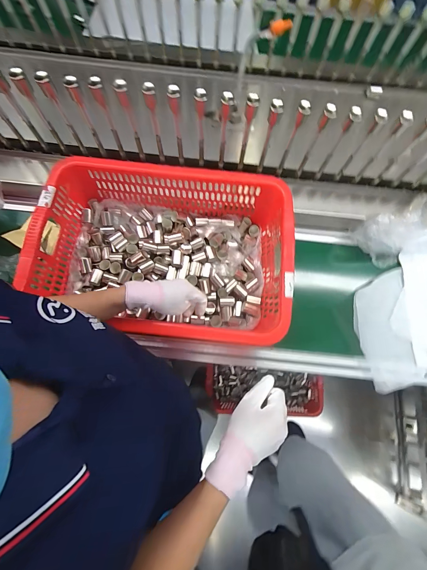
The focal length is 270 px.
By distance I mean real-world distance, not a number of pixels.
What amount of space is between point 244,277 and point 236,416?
1.180 feet

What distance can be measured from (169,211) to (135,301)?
0.305 m

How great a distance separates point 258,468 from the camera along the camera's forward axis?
116.1cm

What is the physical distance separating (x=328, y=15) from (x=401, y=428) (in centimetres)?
172.4

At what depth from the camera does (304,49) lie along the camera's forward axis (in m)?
0.749

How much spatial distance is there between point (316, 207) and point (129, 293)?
0.532m

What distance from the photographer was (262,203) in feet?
2.086

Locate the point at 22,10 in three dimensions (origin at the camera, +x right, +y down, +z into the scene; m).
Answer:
(-0.514, -0.737, 0.718)

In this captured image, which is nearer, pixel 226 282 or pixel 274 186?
pixel 274 186

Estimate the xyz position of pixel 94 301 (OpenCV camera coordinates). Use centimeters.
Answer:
(-19.5, 2.7, 43.8)

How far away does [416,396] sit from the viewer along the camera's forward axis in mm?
1450

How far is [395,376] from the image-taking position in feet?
2.081

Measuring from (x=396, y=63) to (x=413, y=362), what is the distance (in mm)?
816

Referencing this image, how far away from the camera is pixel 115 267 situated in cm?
63.6

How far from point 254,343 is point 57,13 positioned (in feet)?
3.266

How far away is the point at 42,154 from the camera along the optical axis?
69.9 centimetres

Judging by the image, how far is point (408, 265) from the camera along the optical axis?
2.394 ft

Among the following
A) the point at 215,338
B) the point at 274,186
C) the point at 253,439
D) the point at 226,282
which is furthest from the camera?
the point at 226,282

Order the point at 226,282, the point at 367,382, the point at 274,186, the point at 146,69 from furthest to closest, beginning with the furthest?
the point at 367,382, the point at 146,69, the point at 226,282, the point at 274,186

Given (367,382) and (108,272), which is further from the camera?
(367,382)

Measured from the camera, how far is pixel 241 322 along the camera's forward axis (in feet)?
1.965

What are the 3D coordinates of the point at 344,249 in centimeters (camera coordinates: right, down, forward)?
(37.6, -10.3, 76.8)

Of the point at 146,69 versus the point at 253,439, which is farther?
the point at 146,69
